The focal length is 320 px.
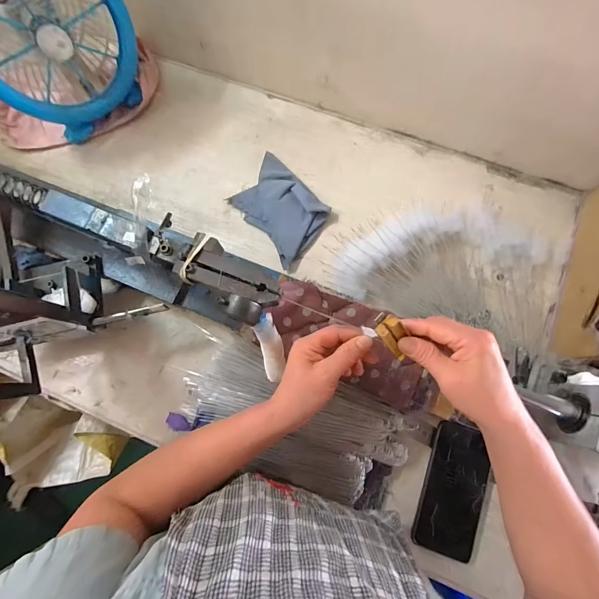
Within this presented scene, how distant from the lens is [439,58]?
43.5 centimetres

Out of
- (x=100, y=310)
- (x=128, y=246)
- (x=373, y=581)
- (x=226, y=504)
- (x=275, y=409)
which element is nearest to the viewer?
(x=373, y=581)

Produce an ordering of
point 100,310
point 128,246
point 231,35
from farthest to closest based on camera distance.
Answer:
point 231,35, point 100,310, point 128,246

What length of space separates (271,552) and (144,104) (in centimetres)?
69.2

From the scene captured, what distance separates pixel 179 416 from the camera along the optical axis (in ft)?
1.47

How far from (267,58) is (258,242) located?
29.6 centimetres

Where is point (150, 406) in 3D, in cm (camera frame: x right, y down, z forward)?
(-22.1, 16.0, 46.6)

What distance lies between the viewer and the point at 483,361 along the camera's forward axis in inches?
10.20

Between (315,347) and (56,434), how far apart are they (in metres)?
0.61

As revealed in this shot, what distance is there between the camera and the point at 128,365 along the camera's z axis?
49.1cm

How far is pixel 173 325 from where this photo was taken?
0.49 meters

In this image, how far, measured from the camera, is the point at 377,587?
22.5 cm

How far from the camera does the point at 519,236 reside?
0.48 m

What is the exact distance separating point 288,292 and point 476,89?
378 millimetres

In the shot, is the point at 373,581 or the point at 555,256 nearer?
the point at 373,581

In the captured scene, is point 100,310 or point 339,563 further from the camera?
point 100,310

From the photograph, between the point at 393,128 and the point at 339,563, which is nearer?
the point at 339,563

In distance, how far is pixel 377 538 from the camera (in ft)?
0.91

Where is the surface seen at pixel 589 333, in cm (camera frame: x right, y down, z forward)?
(35.3, 4.3, 37.8)

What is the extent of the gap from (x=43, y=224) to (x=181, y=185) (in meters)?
0.23

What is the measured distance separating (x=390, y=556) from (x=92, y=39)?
849 mm

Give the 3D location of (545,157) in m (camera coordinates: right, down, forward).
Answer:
(0.370, -0.212, 0.483)

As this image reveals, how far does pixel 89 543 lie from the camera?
0.23m
